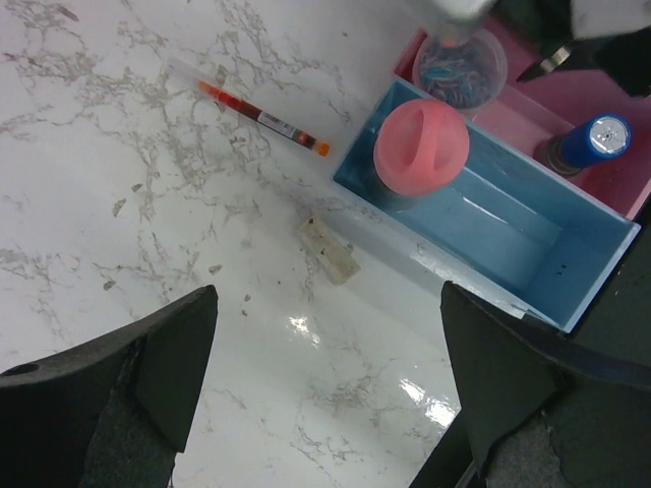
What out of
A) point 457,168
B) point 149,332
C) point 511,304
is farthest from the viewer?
point 511,304

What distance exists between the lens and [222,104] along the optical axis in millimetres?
313

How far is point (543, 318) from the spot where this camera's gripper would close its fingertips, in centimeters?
15.9

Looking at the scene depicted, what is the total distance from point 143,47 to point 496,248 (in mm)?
320

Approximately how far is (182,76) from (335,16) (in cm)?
13.0

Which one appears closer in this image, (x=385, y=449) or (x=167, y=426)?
(x=167, y=426)

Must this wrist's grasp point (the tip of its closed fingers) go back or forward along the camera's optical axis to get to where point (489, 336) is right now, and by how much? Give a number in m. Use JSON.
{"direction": "back", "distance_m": 0.045}

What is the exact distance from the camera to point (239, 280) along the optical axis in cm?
30.9

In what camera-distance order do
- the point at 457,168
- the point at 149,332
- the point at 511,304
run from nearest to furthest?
the point at 149,332
the point at 457,168
the point at 511,304

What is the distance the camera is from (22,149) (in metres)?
0.316

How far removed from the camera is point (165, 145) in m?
0.314

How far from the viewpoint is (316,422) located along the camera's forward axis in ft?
1.000

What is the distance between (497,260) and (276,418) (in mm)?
208

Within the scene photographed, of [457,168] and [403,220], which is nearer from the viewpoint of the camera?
[457,168]

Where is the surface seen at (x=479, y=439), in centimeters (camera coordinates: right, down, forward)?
(4.2, 5.5, 11.2)

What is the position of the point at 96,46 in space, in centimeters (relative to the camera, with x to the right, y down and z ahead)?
(-18.9, -16.0, 31.7)

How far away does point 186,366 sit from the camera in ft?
0.388

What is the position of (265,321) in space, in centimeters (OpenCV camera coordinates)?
(-5.0, 5.9, 30.8)

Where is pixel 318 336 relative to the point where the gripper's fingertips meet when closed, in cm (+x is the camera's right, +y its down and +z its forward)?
(-0.8, 5.1, 15.7)

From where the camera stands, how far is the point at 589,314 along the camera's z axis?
0.985 ft

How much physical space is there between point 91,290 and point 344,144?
23.0cm

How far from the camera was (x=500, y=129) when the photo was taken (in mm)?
305

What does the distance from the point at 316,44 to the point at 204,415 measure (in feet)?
0.994

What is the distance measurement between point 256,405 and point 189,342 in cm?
20.9

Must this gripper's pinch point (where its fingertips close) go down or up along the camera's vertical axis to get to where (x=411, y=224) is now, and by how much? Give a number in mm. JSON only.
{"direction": "up", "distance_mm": 35}

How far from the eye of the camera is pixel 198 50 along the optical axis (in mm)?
315

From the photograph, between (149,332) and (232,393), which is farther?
(232,393)
